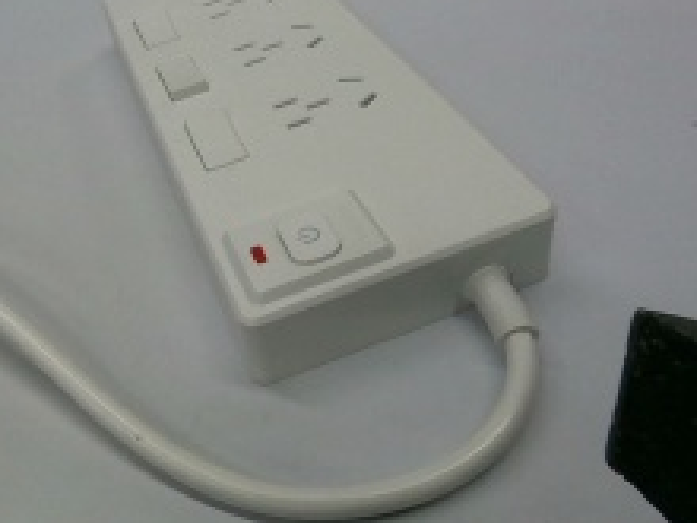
- Locate the power strip and estimate the distance from the camera (mm).
- <318, 131>, 214 mm
